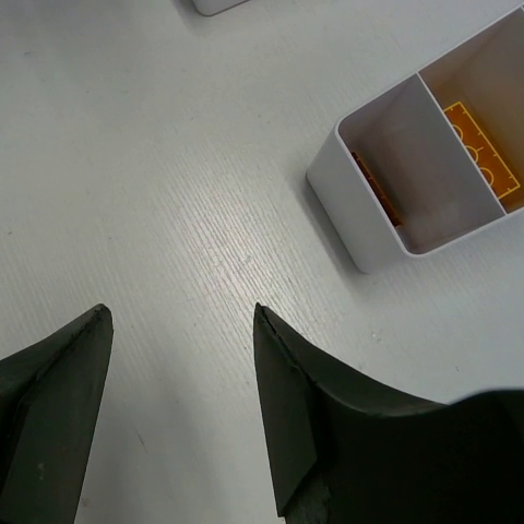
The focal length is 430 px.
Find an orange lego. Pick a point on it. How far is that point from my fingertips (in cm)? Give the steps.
Where the fingertips would meet: at (181, 316), depth ≈ 14.9 cm
Orange lego: at (495, 168), depth ≈ 25.5 cm
Forward = object depth - fingertip depth = 25.5 - 14.9 = 10.6 cm
Right of the fingertips ≈ 18.4 cm
Down from the fingertips ≈ -7.7 cm
Distance = √(forward² + right² + down²) = √(10.6² + 18.4² + (-7.7)²) = 22.6 cm
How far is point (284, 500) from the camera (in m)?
0.097
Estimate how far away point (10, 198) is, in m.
0.312
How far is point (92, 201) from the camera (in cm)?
31.3
